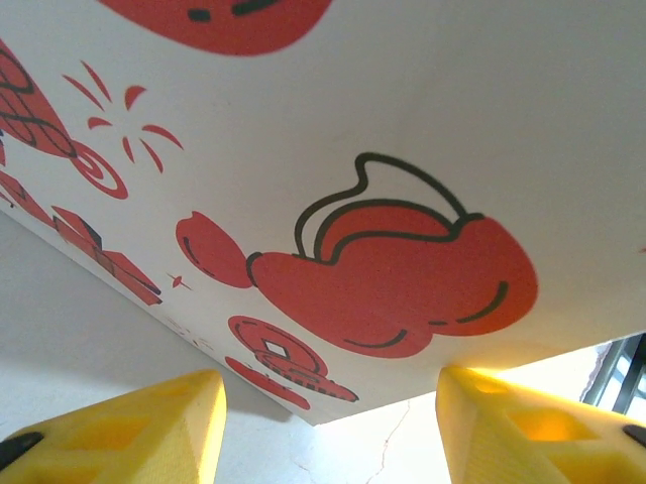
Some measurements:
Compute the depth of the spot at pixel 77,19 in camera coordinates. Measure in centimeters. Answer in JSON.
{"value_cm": 6.2}

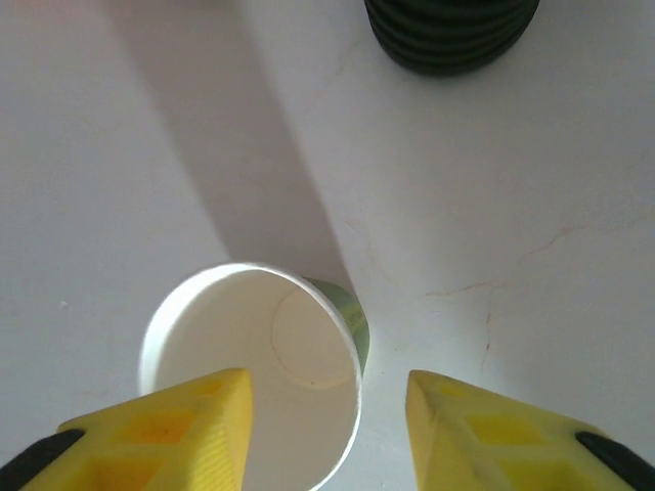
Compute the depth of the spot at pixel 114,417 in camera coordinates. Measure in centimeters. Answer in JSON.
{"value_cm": 6.8}

